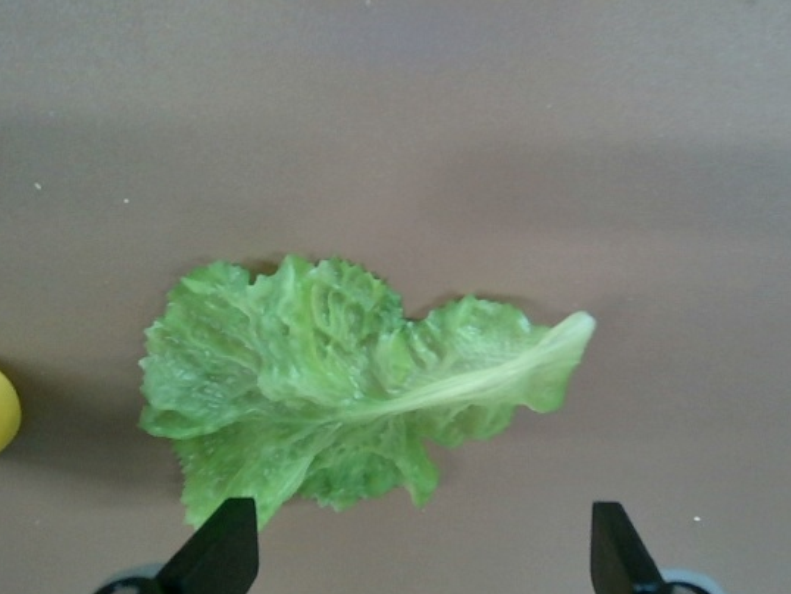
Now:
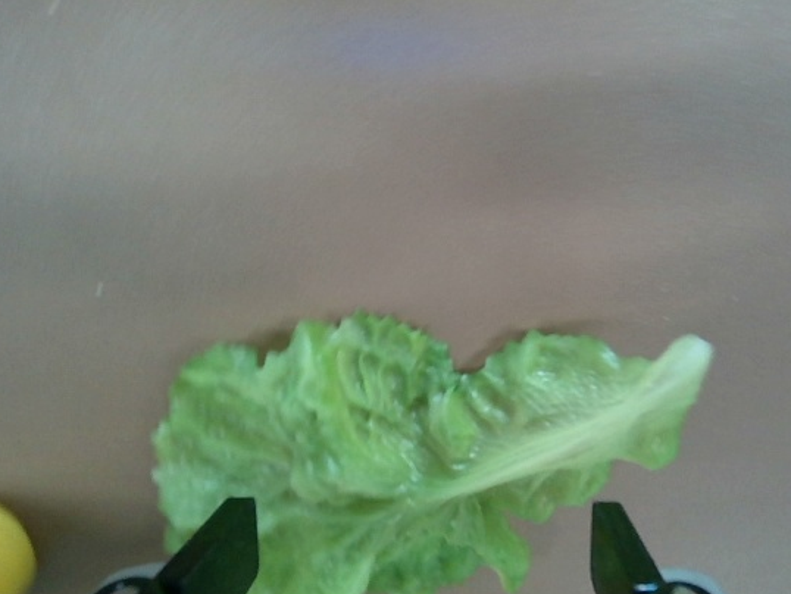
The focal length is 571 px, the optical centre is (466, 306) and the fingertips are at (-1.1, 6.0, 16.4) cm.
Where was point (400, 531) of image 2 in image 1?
[337, 440]
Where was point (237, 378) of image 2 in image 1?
[230, 290]
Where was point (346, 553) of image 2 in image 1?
[291, 449]
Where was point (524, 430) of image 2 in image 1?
[449, 369]
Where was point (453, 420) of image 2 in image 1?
[395, 354]
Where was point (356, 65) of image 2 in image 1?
[368, 64]
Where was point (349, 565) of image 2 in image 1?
[291, 459]
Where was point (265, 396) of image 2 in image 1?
[250, 308]
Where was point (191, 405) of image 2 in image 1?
[184, 308]
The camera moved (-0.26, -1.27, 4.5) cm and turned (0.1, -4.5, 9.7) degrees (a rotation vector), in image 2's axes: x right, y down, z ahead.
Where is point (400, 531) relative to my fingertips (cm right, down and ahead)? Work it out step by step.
Same point in image 1: (337, 440)
Lens distortion: small
With the camera's turn undone = (337, 440) rotated by (-0.1, 4.5, -9.7) degrees = (407, 455)
Disparity in y = 455 - 531 = -76 px
Pixels from centre = 455 - 306 = 149 px
Depth = (focal length * move down - pixels from centre * move ahead) / disparity = (571 * (-1.27) - 149 * 4.5) / (-76) = (-725.17 - 670.5) / (-76) = -1395.67 / (-76) = 18.4 cm
Right of the camera = (x - centre x) * depth / focal length = (400 - 466) * 18.4 / 571 = -2.1 cm
Down from the camera = (y - centre y) * depth / focal length = (531 - 306) * 18.4 / 571 = 7.3 cm
From the fingertips = (right, down, depth) - fingertips = (-2.1, 7.3, 18.4) - (-1.1, 6.0, 16.4) = (-1.0, 1.3, 2.0) cm
If I closed now, would that point be between the fingertips? no
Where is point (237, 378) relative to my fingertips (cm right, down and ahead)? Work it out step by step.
Same point in image 1: (230, 290)
Lens distortion: small
With the camera's turn undone = (230, 290) rotated by (-0.1, 4.5, -9.7) degrees = (281, 327)
Disparity in y = 327 - 378 = -51 px
Pixels from centre = 327 - 306 = 21 px
Depth = (focal length * move down - pixels from centre * move ahead) / disparity = (571 * (-1.27) - 21 * 4.5) / (-51) = (-725.17 - 94.5) / (-51) = -819.67 / (-51) = 16.1 cm
Right of the camera = (x - centre x) * depth / focal length = (237 - 466) * 16.1 / 571 = -6.5 cm
Down from the camera = (y - centre y) * depth / focal length = (378 - 306) * 16.1 / 571 = 2.0 cm
From the fingertips = (right, down, depth) - fingertips = (-6.5, 2.0, 16.1) - (-1.1, 6.0, 16.4) = (-5.4, -4.0, -0.3) cm
If I closed now, would that point be between the fingertips? no
